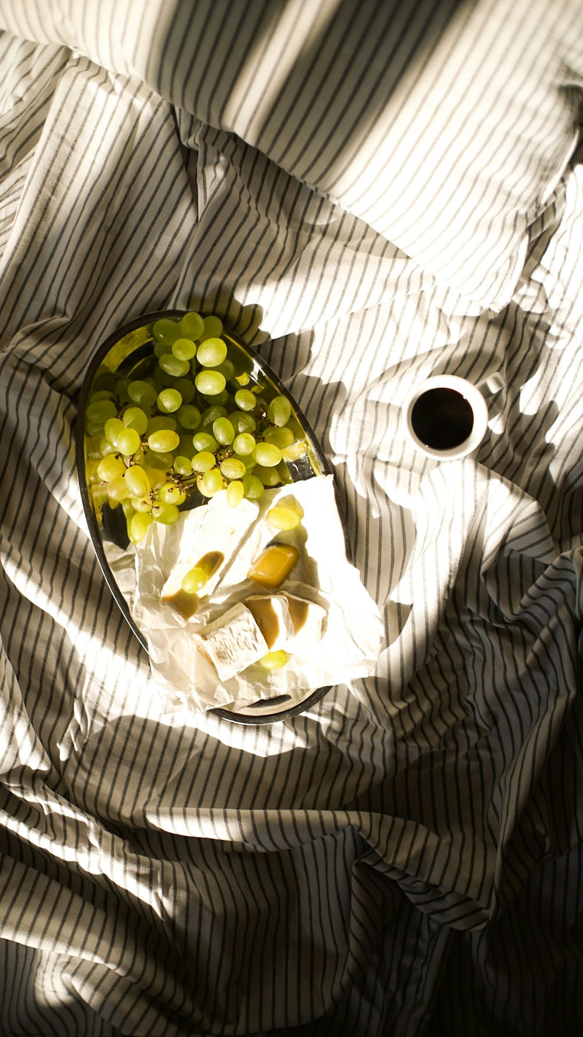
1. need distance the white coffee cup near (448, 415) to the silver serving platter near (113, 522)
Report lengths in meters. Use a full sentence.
Taking depth into account, the white coffee cup near (448, 415) and the silver serving platter near (113, 522) are 0.294 meters apart.
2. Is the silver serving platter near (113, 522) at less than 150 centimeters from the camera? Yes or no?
yes
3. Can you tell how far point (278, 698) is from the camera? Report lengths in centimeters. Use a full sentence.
Point (278, 698) sits 70.4 centimeters from the camera.
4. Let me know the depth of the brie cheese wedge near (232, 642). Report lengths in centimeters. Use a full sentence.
The brie cheese wedge near (232, 642) has a depth from the camera of 66.2 centimeters.
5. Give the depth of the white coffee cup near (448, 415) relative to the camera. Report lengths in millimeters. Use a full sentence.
The distance between the lens and the white coffee cup near (448, 415) is 680 millimeters.
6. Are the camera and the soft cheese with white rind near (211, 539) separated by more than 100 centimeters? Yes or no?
no
